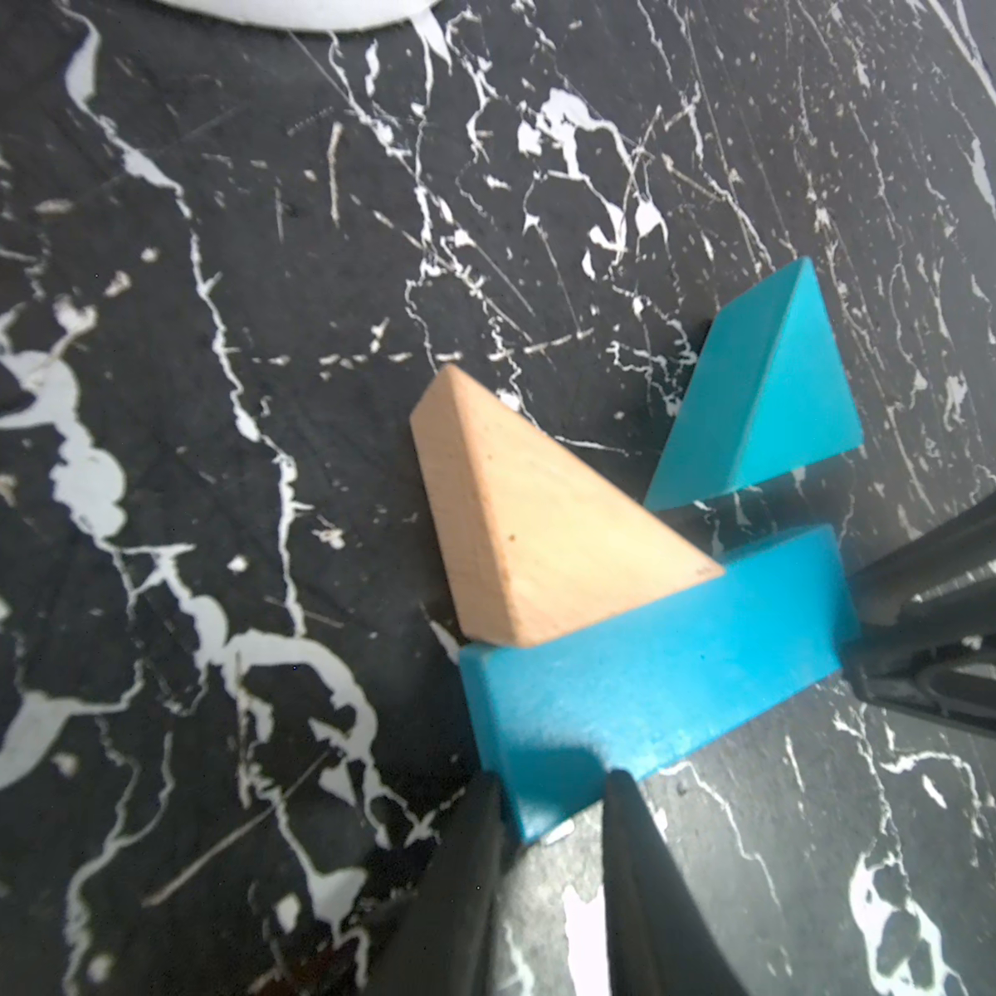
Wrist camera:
If we only count the gripper's forward direction, how far is the wood triangle at pixel (534, 534) from the fingertips? Answer in millimeters. No need to be exact. 12 millimetres
In the gripper's own frame, what is the left/right and up/down move toward the wood triangle at pixel (534, 534)? Answer in millimeters. No need to be exact. 3 millimetres left, then 43 millimetres up
